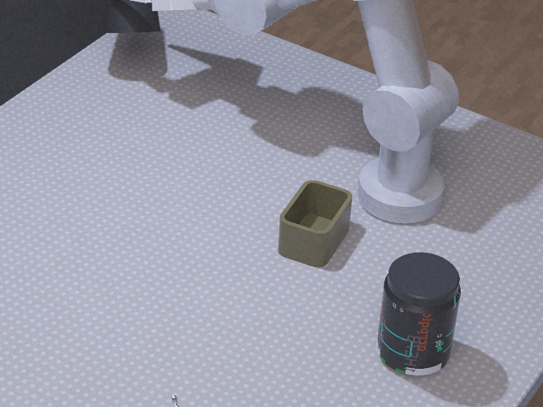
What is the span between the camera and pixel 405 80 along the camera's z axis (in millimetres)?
1750

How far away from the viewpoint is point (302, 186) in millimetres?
1813

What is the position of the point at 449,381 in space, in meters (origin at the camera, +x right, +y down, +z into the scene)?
(0.202, 0.203, 1.631)

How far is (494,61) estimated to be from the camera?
140.93 inches

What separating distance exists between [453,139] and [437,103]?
24.1 cm

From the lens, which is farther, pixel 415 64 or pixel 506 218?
pixel 506 218

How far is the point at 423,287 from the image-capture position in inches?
61.92

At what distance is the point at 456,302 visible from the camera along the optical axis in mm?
1585

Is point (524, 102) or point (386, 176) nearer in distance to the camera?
point (386, 176)

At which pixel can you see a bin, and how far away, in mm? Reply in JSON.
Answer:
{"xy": [315, 223], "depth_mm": 1839}

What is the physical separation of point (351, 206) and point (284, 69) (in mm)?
329

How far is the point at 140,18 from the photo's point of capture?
6.541 ft

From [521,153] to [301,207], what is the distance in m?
0.353

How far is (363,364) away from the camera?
1.648m

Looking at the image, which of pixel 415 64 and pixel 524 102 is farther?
pixel 524 102

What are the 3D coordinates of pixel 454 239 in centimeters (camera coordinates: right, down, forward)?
(23.3, 4.6, 183.0)

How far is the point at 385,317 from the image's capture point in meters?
1.608

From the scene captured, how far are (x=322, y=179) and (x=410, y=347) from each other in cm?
37.8
